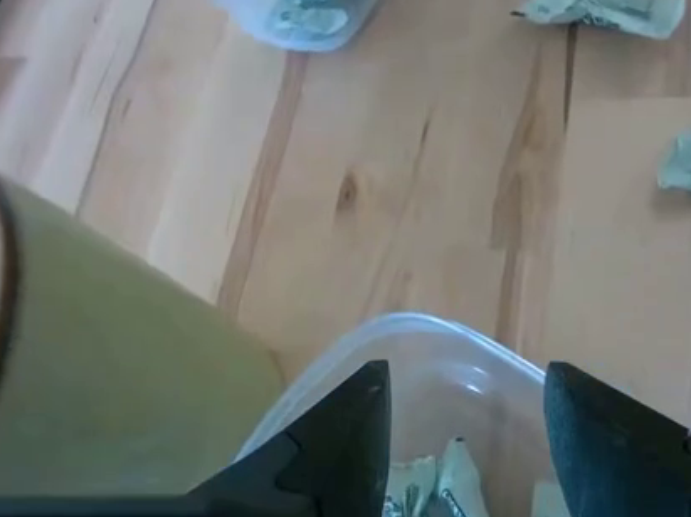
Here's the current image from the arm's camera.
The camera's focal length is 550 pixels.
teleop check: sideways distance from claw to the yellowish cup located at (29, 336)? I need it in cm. 7.8 to the left
